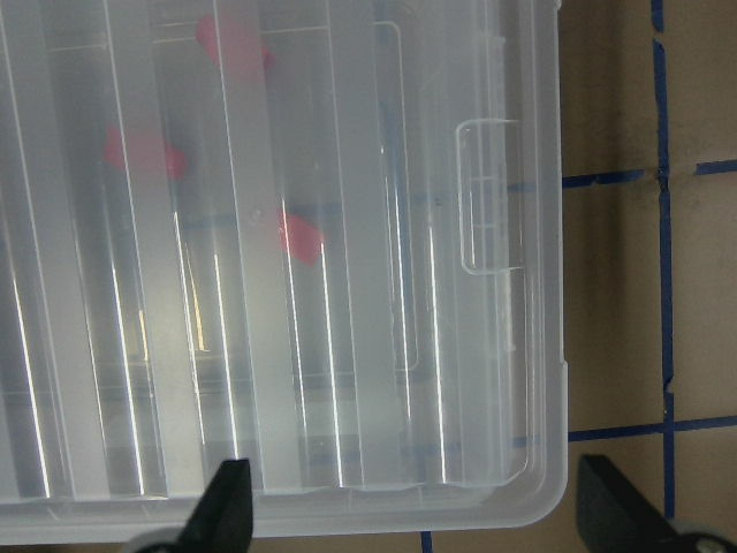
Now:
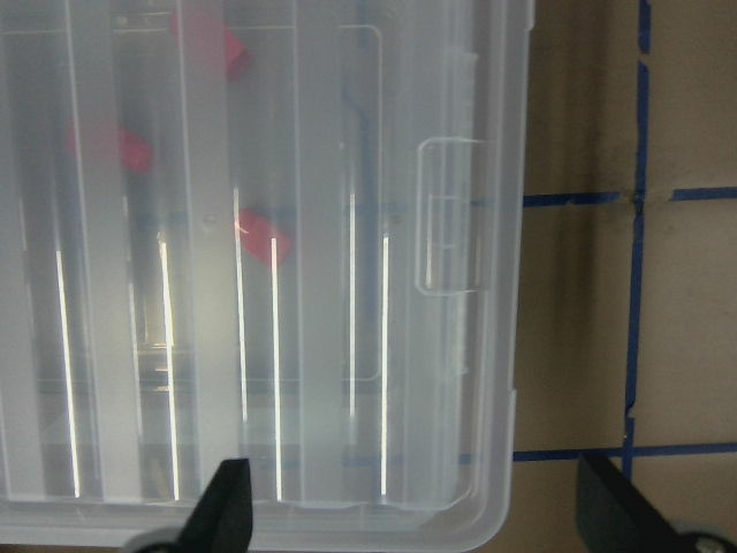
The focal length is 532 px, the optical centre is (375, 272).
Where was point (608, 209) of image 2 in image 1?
[633, 186]
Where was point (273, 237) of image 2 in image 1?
[320, 231]
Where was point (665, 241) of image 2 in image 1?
[691, 215]
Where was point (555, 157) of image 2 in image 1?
[577, 139]
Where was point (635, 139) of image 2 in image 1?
[655, 117]
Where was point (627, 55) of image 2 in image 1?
[641, 35]
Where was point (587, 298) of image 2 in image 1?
[619, 277]
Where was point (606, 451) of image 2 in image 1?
[647, 427]
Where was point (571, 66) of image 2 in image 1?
[587, 49]
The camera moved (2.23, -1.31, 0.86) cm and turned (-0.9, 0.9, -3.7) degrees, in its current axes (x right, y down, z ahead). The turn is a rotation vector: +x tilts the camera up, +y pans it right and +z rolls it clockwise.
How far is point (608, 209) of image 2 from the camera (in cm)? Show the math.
In image 1: (633, 186)
Lens distortion: small
Without the rotation = (633, 186) rotated by (0.9, -0.9, 3.7) degrees = (629, 195)
Parallax in x = 629 − 608 = 21 px
Pixels from centre = 629 − 375 = 254 px
Depth = (focal length × move right − pixels from centre × move ahead) / parallax = (532 × 2.23 − 254 × 0.86) / 21 = (1186.36 − 218.44) / 21 = 967.92 / 21 = 46.1 cm
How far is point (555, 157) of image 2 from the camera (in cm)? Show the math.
In image 1: (577, 139)
Lens distortion: small
Without the rotation = (577, 139) rotated by (0.9, -0.9, 3.7) degrees = (577, 144)
Parallax in x = 577 − 555 = 22 px
Pixels from centre = 577 − 375 = 202 px
Depth = (focal length × move right − pixels from centre × move ahead) / parallax = (532 × 2.23 − 202 × 0.86) / 22 = (1186.36 − 173.72) / 22 = 1012.64 / 22 = 46.0 cm
